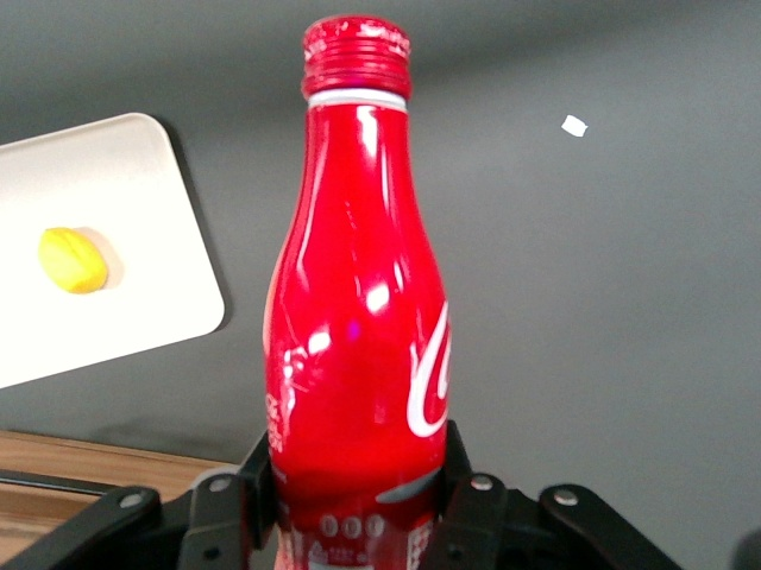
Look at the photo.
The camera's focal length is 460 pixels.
Q: To crop the yellow lemon at <73, 261> out of this picture while leaving the red coke bottle at <358, 341> in, which edge, right or left, should the crop come from?
A: left
Q: Suppose the yellow lemon at <73, 261> and the red coke bottle at <358, 341> were aligned directly in front of the lens, one behind the other. Which would be hidden, the red coke bottle at <358, 341> or the yellow lemon at <73, 261>?
A: the yellow lemon
Q: Is pulling the yellow lemon at <73, 261> to the right in the photo a way to move it away from the red coke bottle at <358, 341>?
A: no
Q: Which would a lidar pulse from the camera bounce back from sooner: the yellow lemon at <73, 261> or the red coke bottle at <358, 341>?
A: the red coke bottle
